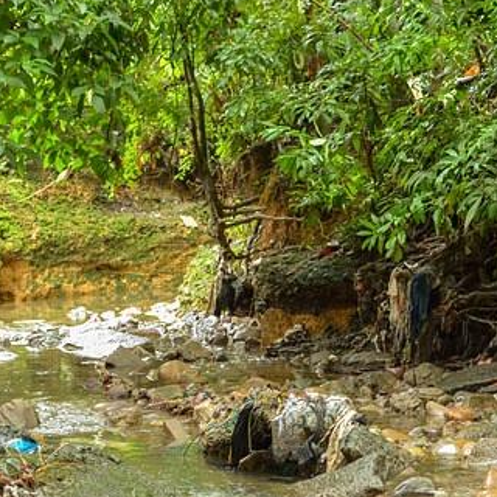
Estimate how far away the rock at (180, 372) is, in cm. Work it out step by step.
Opposite edges: (157, 372), (198, 372)
Physical size ≈ 32.5 cm
Size in pixels = 198 - 157 = 41 px
Focal length ≈ 1150 px
Distance from the camera = focal length × physical size / size in pixels = 1150 × 32.5 / 41 = 911.6 cm
